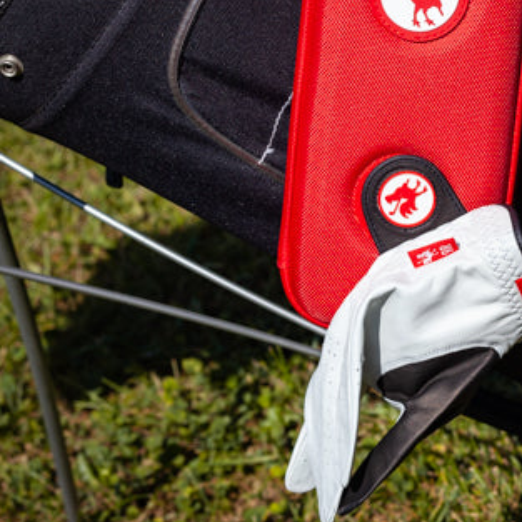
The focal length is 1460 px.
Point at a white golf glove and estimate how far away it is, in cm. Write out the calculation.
Location: (412, 349)
Opposite edges: (302, 489), (512, 212)
Apparent size = √((512 − 302)² + (489 − 212)²) = 348 px
Physical size ≈ 17.2 cm
Distance from the camera = focal length × physical size ÷ apparent size = 1460 × 17.2 ÷ 348 = 72.2 cm
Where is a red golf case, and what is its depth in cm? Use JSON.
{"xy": [406, 50], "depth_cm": 72.5}
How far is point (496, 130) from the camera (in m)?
0.734
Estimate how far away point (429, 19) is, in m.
0.724
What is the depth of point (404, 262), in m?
0.722
